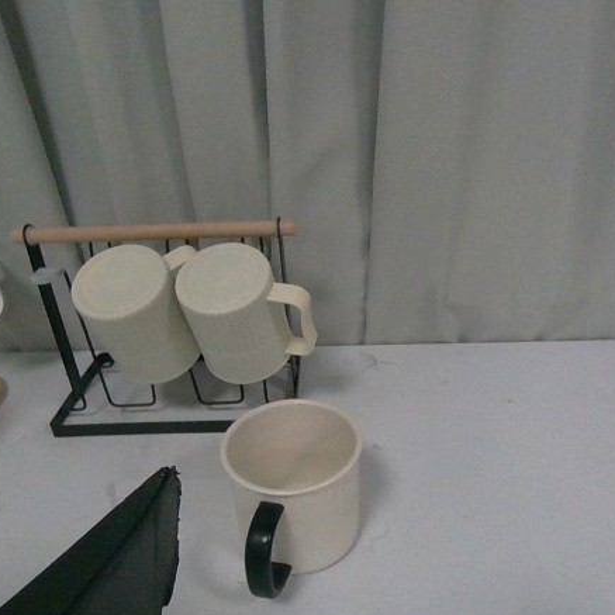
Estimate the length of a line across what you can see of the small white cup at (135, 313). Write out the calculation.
Physical size ≈ 11.0 cm
Opposite edges: (132, 245), (138, 379)
Size in pixels = sqrt((138 - 132)^2 + (379 - 245)^2) = 134 px
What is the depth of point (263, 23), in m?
0.45
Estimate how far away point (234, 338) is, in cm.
43.0
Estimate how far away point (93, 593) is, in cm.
7.0
